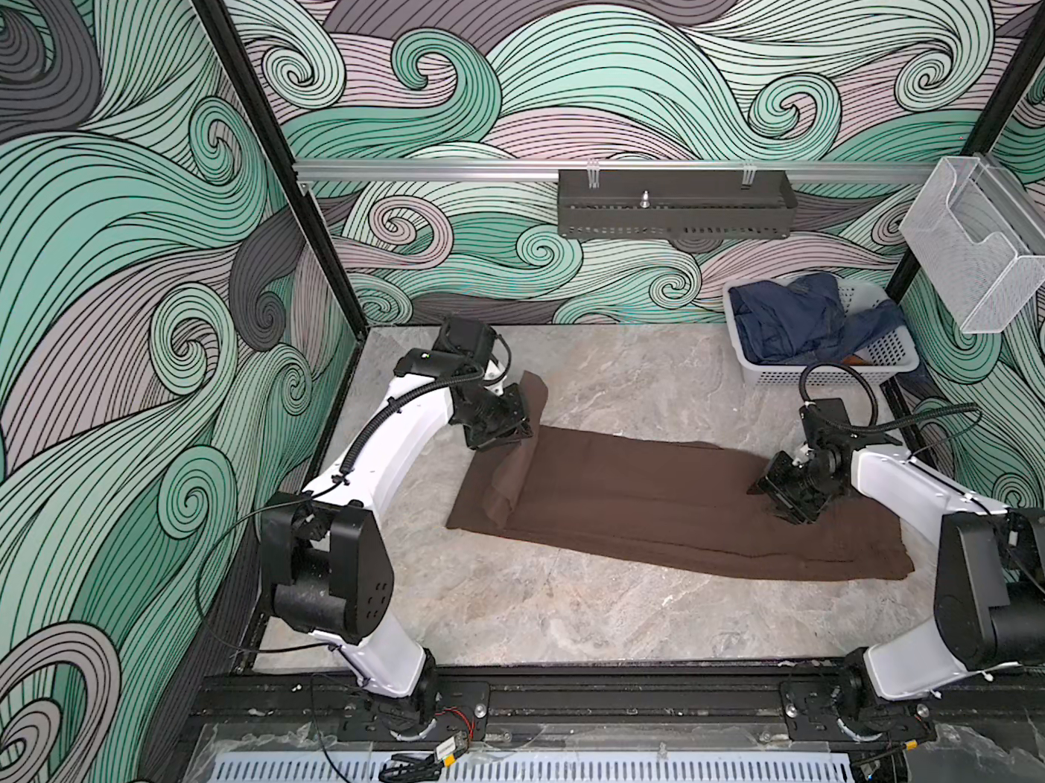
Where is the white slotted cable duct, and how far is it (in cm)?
(742, 771), 70.7 cm
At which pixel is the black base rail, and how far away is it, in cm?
(282, 702), 75.7 cm
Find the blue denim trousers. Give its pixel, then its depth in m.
(799, 318), 1.149 m
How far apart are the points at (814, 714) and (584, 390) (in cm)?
66.8
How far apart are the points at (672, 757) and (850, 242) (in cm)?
98.6
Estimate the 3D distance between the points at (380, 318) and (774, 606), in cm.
101.7
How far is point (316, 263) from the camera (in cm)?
110.4
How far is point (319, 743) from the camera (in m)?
0.711
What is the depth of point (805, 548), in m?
0.899
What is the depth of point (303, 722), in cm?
74.2
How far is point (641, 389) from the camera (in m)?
1.138
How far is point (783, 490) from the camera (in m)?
0.825
